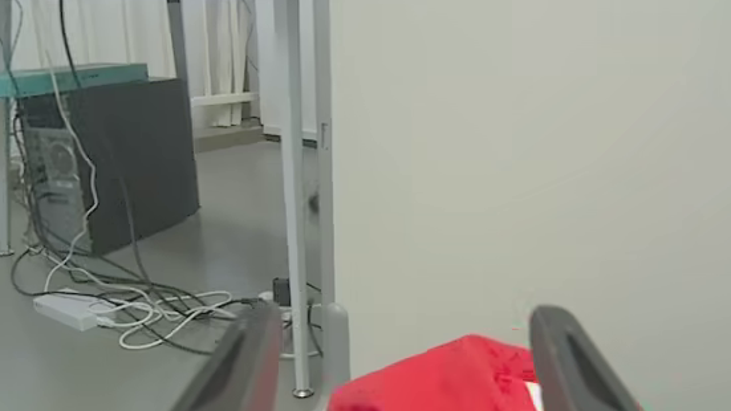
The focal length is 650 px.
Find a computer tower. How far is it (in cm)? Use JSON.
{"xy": [129, 117], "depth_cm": 178.7}
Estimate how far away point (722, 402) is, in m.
0.712
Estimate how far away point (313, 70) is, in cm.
95.7
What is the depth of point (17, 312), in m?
1.536
